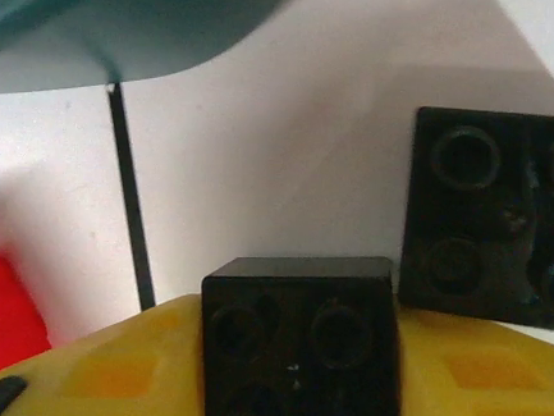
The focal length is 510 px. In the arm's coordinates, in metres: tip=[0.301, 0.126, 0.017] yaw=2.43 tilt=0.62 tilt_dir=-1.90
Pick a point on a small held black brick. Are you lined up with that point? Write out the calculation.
Small held black brick: at (301, 344)
Spot straight below the gripper: (298, 325)
Offset right in the picture ≈ 0.003 m
Offset up in the picture ≈ 0.000 m
Picture right, in the arm's axes = (cos(yaw), sin(yaw)) = (cos(2.43), sin(2.43)) = (-0.757, 0.653)
Picture up, in the arm's axes = (-sin(yaw), cos(yaw)) = (-0.653, -0.757)
Move = offset right × picture right + offset up × picture up = 0.003 × (-0.757, 0.653) + 0.000 × (-0.653, -0.757) = (-0.002, 0.002) m
New position = tip + move = (0.301, 0.126) + (-0.002, 0.002) = (0.299, 0.128) m
Length of the move = √((-0.002)² + 0.002²) = 0.003 m
Lined up (within 0.02 m)? 0.003 < 0.02, so yes
